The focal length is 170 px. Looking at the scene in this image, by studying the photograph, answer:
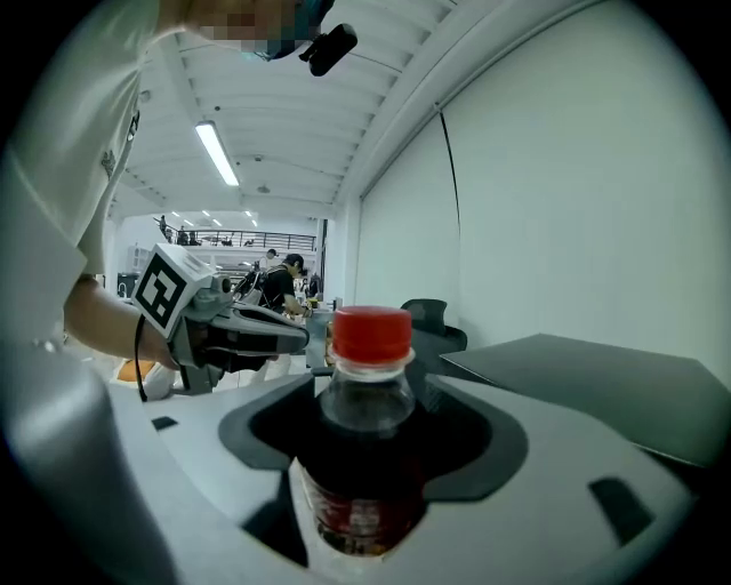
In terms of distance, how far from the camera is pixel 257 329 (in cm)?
16.1

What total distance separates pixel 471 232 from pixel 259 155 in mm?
2806

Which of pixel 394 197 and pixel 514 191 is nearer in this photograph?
pixel 514 191

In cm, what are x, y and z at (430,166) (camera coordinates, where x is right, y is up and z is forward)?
(47.3, 99.7, 111.1)

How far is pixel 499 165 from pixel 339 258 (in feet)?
8.190

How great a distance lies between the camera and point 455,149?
2.843 feet

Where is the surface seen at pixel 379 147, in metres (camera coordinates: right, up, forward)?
(0.118, 1.558, 1.501)

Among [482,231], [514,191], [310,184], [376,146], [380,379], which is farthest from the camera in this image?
[310,184]

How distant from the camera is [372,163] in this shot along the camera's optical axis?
1.769 meters

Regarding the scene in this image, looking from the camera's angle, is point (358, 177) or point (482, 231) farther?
point (358, 177)

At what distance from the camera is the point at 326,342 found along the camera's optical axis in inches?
93.94

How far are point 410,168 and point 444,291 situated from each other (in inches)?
46.37

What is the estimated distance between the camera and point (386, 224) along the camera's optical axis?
5.811 feet

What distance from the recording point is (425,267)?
1206mm

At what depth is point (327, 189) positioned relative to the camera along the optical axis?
284.1 centimetres

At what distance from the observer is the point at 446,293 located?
3.347 feet

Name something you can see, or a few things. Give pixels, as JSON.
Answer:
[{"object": "soda bottle", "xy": [367, 457]}]

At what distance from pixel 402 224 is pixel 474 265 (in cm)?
85.5
